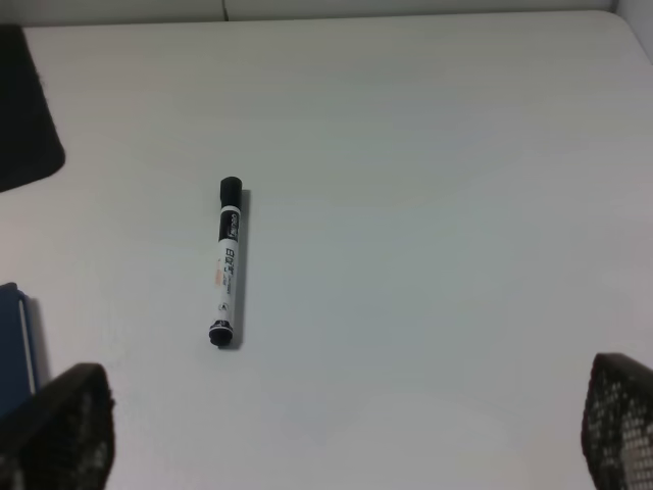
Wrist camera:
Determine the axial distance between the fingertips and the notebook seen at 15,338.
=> About 9.6 inches
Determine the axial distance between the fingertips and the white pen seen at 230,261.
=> About 11.7 inches
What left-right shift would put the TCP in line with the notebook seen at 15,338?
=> 7.9 inches to the left
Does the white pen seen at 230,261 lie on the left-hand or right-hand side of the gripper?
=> Left
